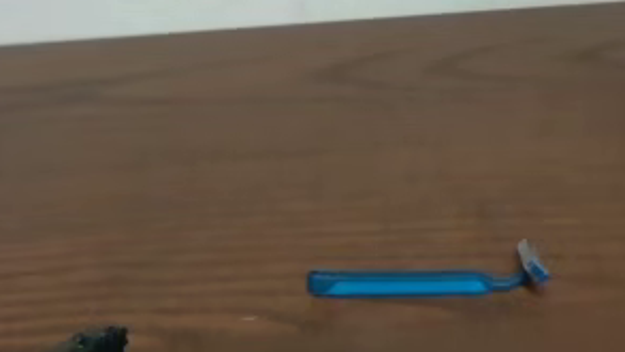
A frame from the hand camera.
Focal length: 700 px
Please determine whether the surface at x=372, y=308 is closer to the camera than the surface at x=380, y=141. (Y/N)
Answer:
Y.
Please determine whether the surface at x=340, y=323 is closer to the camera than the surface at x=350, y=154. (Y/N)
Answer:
Y.
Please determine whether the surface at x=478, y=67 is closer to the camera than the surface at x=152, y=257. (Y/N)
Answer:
N.
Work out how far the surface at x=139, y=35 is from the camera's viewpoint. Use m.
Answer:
0.63
